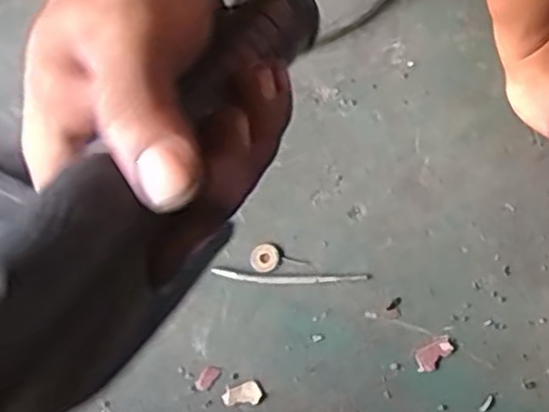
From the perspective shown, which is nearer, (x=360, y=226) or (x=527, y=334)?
(x=527, y=334)

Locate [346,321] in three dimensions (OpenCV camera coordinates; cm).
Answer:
(4.4, 6.9, 42.9)

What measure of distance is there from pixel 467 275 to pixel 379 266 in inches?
2.10

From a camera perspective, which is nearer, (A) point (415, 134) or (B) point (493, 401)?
(B) point (493, 401)

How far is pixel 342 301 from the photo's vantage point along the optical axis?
433 millimetres

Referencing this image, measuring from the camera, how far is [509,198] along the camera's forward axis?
1.432 feet

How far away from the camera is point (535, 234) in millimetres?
426

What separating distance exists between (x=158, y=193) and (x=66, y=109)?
0.169ft

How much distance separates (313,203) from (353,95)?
0.078 m

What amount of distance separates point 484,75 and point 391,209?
0.111 metres

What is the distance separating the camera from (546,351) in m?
0.399

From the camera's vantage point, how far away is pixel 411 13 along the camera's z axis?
500 mm

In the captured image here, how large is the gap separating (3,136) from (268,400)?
248mm

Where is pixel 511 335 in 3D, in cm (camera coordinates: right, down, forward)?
(13.8, 7.6, 40.6)

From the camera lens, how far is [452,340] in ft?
1.349

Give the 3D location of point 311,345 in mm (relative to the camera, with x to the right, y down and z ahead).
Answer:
(23, 82, 427)

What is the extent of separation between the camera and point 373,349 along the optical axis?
0.420m

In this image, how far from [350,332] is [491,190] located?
4.91 inches

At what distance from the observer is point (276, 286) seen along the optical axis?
444mm

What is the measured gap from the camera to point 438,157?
456 mm
